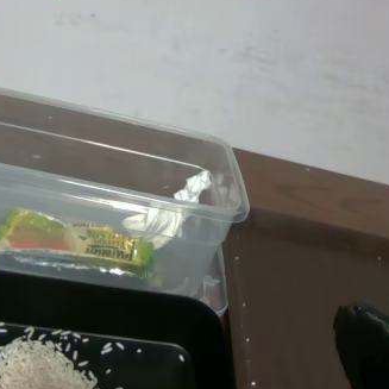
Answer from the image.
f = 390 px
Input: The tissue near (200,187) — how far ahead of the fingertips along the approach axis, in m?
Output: about 0.263 m
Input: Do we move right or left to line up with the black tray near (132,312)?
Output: left
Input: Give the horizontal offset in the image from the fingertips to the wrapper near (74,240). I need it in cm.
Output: left 6.5 cm
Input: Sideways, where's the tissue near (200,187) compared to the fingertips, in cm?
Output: right 3.9 cm
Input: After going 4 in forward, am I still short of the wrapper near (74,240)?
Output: yes
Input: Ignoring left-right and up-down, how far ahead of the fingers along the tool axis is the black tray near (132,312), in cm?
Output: about 13.7 cm
